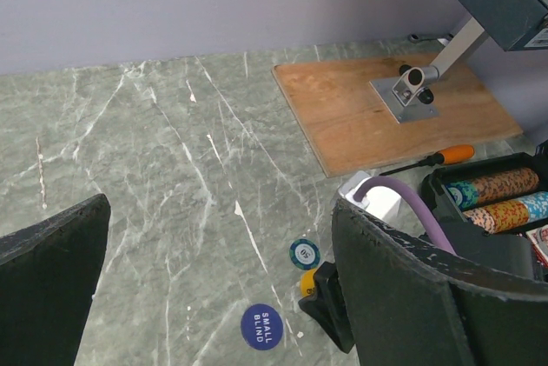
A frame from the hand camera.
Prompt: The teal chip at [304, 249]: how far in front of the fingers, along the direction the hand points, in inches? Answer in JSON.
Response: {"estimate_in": 5.2}

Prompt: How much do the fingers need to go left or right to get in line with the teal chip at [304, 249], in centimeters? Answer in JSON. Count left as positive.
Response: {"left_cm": -9.2}

